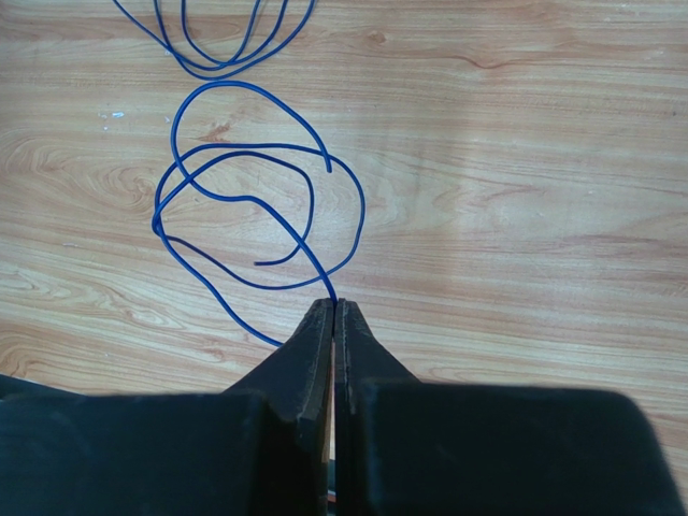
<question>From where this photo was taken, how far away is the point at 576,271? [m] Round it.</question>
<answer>Estimated at 0.25 m.</answer>
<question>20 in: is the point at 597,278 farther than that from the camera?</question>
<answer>No.</answer>
